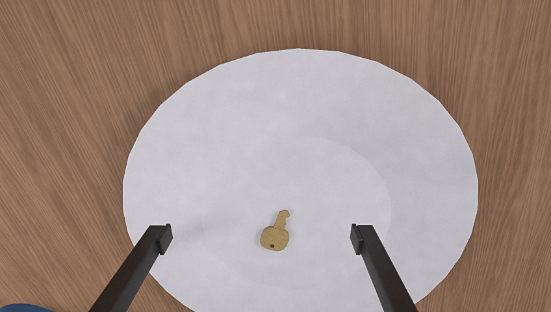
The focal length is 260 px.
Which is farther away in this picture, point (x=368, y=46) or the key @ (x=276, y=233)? key @ (x=276, y=233)
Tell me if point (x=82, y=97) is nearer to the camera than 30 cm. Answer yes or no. Yes.
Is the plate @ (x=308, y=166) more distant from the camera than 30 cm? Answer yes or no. No.
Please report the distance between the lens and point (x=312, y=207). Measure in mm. 205
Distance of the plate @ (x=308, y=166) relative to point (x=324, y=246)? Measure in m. 0.078
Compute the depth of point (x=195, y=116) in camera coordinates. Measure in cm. 16.8
